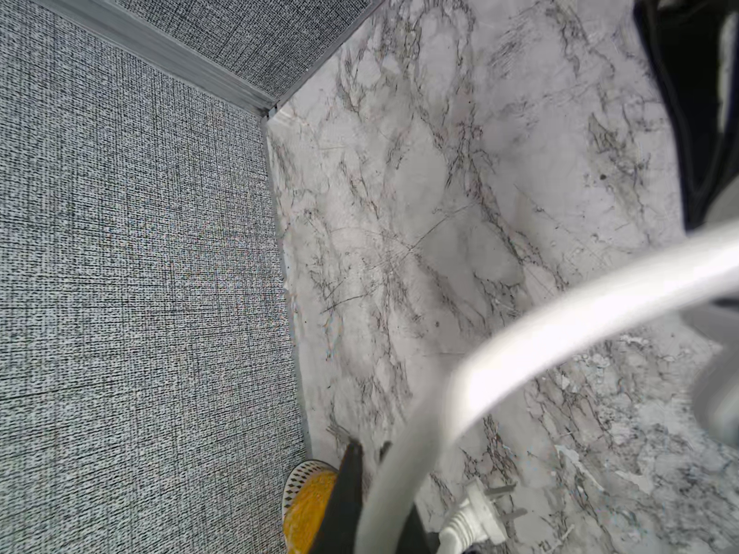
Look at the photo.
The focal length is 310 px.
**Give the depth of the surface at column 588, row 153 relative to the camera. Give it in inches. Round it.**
About 12 in.

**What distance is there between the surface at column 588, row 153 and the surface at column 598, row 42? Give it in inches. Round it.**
About 4 in.

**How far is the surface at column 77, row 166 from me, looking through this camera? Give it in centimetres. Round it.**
About 40 cm.

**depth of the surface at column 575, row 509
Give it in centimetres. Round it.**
About 30 cm.

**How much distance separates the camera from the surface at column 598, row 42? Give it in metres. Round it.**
About 0.31 m.

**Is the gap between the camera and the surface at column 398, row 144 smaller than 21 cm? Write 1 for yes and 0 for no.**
0

